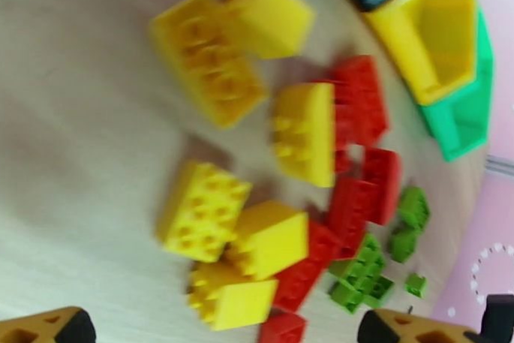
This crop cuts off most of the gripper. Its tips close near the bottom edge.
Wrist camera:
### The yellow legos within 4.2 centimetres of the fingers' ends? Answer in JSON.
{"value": false}

